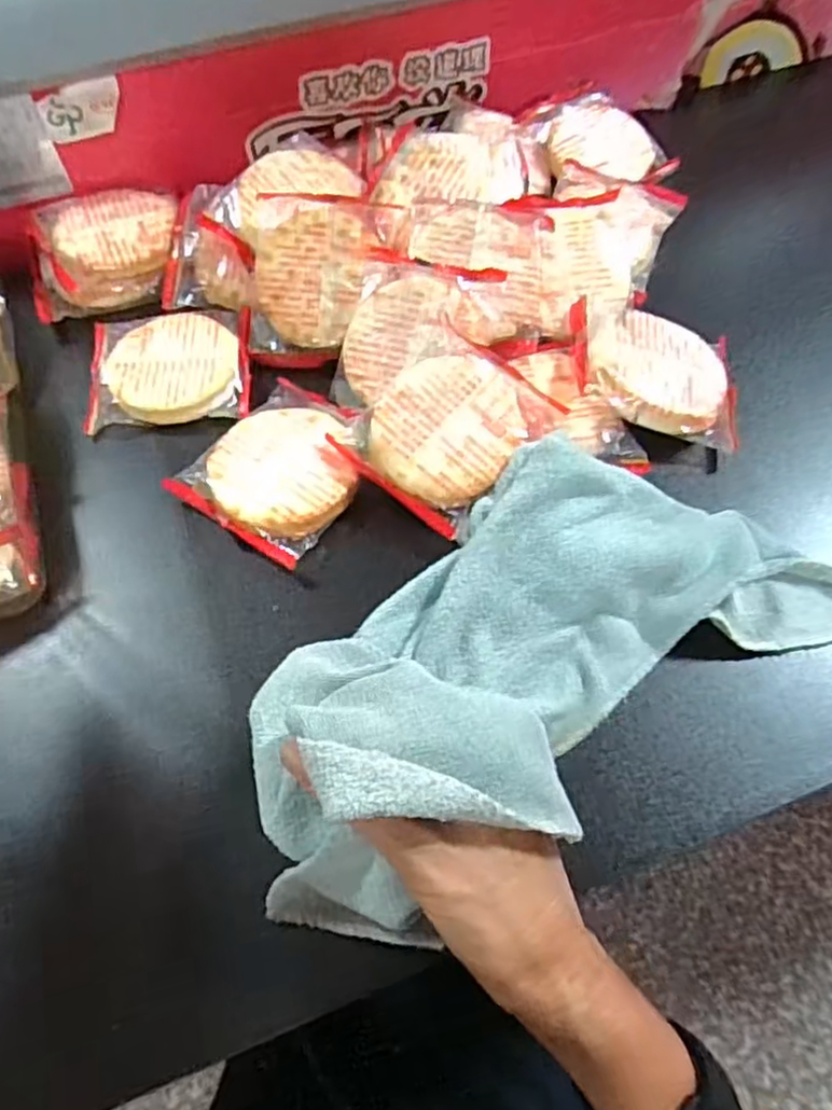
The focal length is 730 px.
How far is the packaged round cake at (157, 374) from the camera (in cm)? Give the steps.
Endpoints: (90, 383), (249, 363)
True size ≈ 9.7 cm
Apparent size = √((249 - 90)² + (383 - 363)²) = 160 px
Depth = focal length × true size / apparent size = 730 × 9.7 / 160 = 44.3 cm
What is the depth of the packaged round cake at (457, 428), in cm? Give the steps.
Endpoints: (342, 361), (574, 361)
True size ≈ 12.4 cm
Apparent size = 574 - 342 = 232 px
Depth = focal length × true size / apparent size = 730 × 12.4 / 232 = 39.0 cm
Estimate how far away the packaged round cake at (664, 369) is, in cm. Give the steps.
Endpoints: (573, 311), (734, 448)
True size ≈ 12.0 cm
Apparent size = √((734 - 573)² + (448 - 311)²) = 211 px
Depth = focal length × true size / apparent size = 730 × 12.0 / 211 = 41.5 cm
